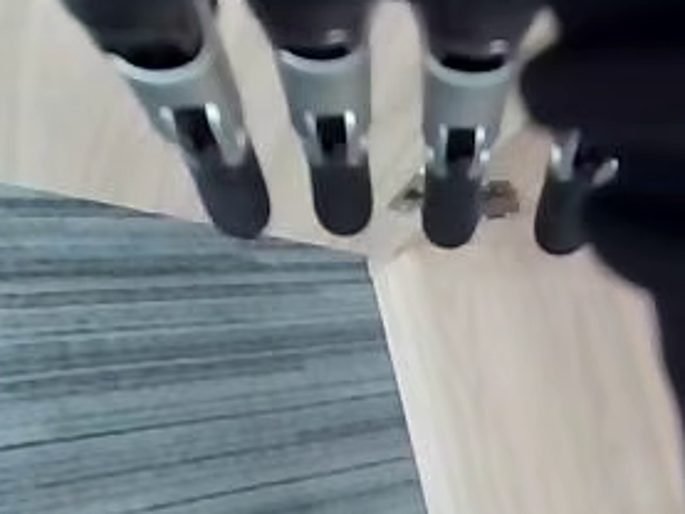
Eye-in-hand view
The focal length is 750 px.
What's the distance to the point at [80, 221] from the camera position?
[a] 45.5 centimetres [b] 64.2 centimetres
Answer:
[b] 64.2 centimetres
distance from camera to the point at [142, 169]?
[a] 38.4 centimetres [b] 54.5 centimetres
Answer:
[b] 54.5 centimetres
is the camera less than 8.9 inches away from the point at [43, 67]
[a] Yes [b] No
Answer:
[b] No
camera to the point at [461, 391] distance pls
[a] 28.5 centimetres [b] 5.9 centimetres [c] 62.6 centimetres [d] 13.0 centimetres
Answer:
[c] 62.6 centimetres
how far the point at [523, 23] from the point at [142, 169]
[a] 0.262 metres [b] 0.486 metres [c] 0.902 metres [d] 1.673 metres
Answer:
[b] 0.486 metres
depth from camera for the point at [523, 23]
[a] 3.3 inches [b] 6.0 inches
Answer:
[a] 3.3 inches
